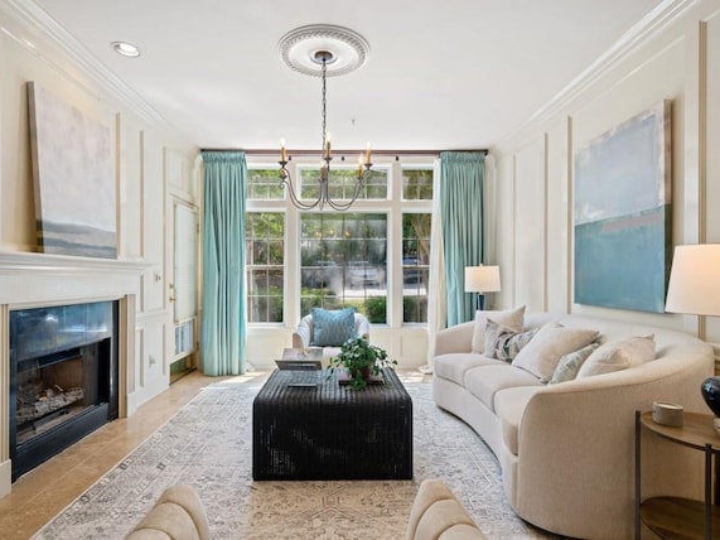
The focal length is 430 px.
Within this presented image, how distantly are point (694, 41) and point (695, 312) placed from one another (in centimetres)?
166

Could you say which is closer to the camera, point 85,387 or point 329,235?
point 85,387

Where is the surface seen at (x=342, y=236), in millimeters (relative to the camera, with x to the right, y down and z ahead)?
(-241, -443, 5703)

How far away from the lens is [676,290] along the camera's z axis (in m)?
1.83

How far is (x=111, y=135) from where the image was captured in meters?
3.52

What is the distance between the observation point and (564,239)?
3.79m

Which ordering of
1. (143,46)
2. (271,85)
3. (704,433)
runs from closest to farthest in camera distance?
1. (704,433)
2. (143,46)
3. (271,85)

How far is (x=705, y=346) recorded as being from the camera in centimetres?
223

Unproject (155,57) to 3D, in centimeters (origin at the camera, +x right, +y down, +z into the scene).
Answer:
(-147, -152, 304)

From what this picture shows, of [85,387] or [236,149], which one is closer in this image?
[85,387]

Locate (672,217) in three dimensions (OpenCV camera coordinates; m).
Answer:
(1.86, -0.31, 2.62)

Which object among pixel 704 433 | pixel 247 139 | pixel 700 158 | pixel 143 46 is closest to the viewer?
pixel 704 433

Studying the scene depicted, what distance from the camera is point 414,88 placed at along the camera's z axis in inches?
142

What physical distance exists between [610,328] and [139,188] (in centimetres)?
404

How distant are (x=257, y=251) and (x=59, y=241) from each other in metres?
2.91

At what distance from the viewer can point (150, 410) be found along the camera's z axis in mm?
3817

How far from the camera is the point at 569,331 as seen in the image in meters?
3.05

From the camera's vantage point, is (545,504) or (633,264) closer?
(545,504)

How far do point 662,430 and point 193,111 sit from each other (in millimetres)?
4234

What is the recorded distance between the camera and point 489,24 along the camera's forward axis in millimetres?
2690

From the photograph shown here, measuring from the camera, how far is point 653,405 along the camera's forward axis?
6.42ft

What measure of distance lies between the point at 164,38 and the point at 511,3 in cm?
217

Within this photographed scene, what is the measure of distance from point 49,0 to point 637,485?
3.90 metres
